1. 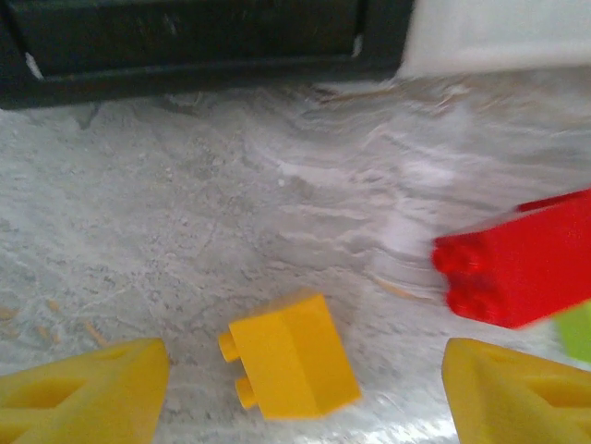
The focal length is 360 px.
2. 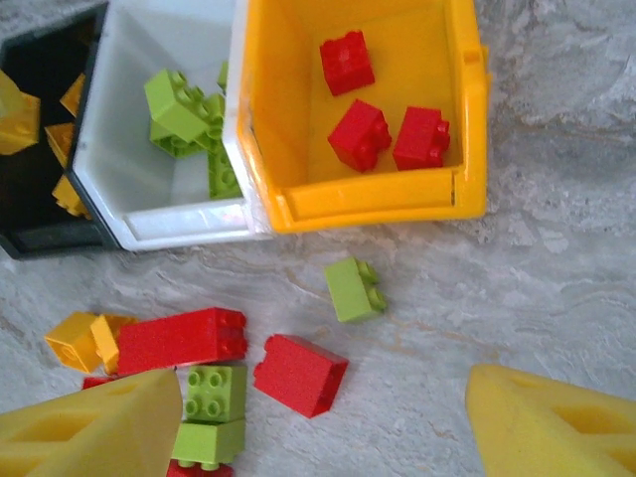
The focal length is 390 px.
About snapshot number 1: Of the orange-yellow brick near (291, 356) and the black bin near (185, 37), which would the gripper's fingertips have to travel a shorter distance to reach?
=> The orange-yellow brick.
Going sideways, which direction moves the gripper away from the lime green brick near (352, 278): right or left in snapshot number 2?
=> Left.
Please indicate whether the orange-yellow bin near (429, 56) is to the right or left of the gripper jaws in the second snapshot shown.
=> Right.
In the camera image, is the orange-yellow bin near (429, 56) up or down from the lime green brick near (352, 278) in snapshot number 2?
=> Up.
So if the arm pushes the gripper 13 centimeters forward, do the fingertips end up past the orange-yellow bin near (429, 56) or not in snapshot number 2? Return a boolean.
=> False
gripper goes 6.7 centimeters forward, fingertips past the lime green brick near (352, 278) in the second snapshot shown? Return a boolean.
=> False
